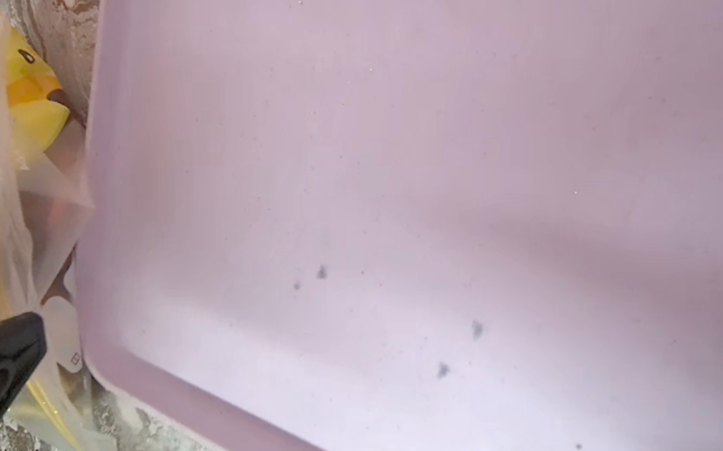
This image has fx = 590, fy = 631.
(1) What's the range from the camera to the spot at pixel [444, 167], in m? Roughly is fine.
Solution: 0.16 meters
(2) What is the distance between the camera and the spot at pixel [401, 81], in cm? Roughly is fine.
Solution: 17 centimeters
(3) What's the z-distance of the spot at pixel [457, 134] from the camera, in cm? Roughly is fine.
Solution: 16 centimeters
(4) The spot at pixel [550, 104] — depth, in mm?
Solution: 149 millimeters
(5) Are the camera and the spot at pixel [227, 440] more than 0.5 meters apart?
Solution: no
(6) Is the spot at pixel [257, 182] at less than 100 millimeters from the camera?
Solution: no
